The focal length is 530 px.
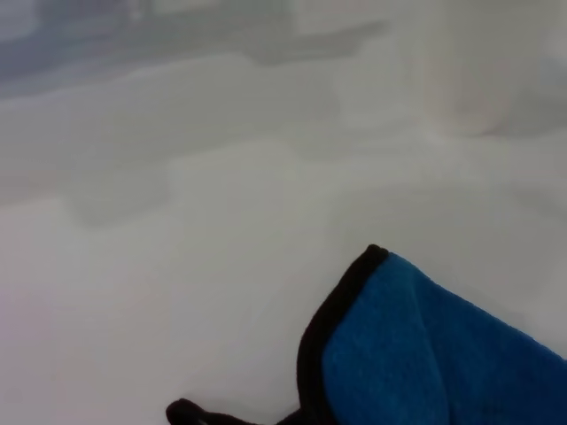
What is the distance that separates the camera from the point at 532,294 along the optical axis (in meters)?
0.227

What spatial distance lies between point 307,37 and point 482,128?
4.80 inches

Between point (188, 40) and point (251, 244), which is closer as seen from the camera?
point (251, 244)

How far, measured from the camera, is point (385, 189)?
10.29 inches

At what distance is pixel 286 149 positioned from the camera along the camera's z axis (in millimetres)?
279

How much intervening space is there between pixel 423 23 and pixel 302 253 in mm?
181

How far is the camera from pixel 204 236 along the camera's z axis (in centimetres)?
25.1

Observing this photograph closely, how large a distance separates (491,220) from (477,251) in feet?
0.062

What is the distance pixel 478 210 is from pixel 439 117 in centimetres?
6.2

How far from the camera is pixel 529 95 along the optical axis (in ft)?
0.961

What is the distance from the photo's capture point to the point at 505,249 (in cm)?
24.0

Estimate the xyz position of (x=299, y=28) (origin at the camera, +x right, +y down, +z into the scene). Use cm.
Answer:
(0.6, -11.6, 33.9)

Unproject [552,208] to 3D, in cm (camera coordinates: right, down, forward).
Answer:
(12.2, -0.2, 25.2)

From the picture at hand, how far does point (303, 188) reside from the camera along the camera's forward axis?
10.36 inches

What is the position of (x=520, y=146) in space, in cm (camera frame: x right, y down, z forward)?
(11.7, -3.4, 27.4)

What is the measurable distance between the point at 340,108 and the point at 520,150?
0.095 m

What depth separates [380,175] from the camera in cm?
26.6

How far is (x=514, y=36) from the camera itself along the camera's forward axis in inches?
12.61

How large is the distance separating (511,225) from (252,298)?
0.123 meters
